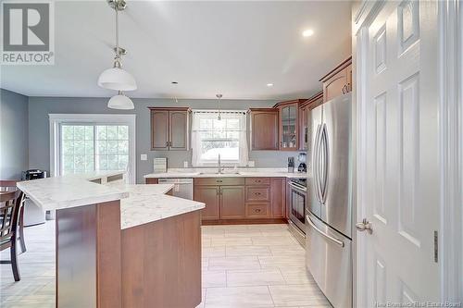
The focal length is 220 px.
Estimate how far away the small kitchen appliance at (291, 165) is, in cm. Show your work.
Endpoints: (291, 156), (291, 172)
Physical size ≈ 34.0 cm
Size in pixels = 172 - 156 = 16 px
Distance = focal length · physical size / size in pixels = 220 · 34.0 / 16 = 467.5 cm
